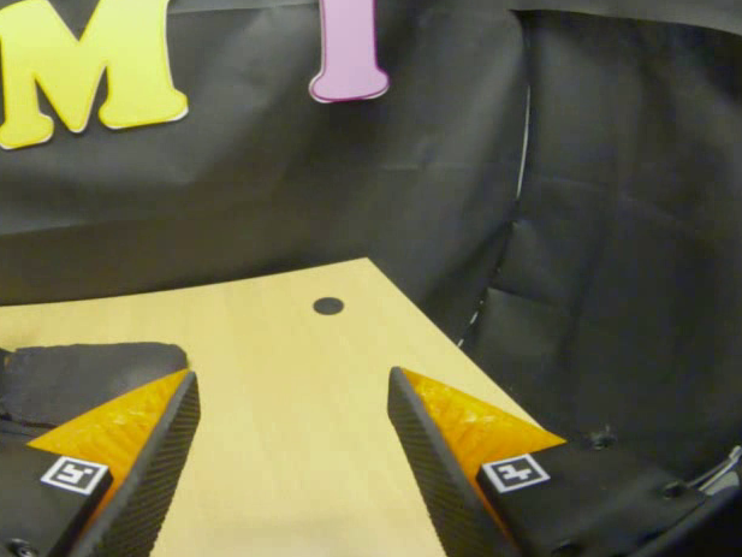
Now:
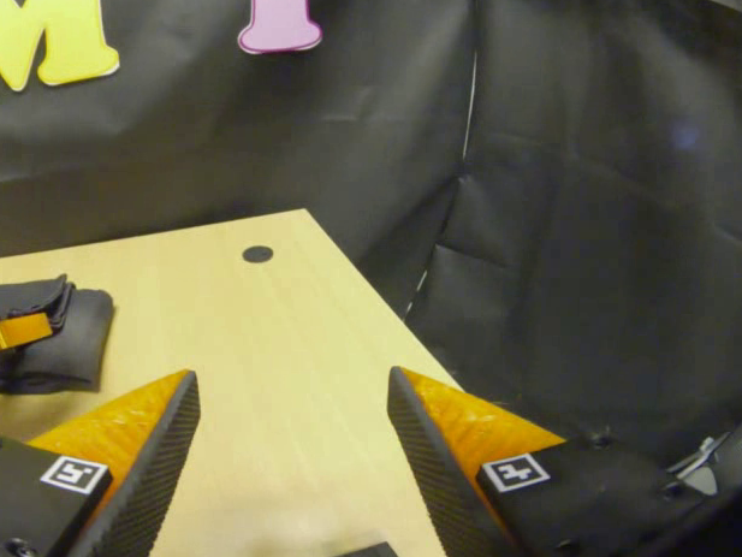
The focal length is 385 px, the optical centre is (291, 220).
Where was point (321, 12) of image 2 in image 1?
[388, 59]
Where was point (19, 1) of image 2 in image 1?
[77, 34]
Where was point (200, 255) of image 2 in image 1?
[266, 305]
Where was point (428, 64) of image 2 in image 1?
[485, 110]
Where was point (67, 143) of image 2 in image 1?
[131, 190]
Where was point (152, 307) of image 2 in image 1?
[221, 356]
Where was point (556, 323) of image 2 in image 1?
[602, 356]
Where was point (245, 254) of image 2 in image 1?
[316, 305]
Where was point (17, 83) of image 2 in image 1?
[76, 124]
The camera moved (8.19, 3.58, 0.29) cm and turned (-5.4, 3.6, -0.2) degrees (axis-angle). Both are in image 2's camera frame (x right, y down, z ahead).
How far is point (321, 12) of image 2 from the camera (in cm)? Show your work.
In image 1: (388, 59)
Lens distortion: too large to triangulate
Depth ≈ 59.6 cm
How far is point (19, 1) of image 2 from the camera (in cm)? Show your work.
In image 1: (77, 34)
Lens distortion: too large to triangulate
Depth ≈ 41.9 cm
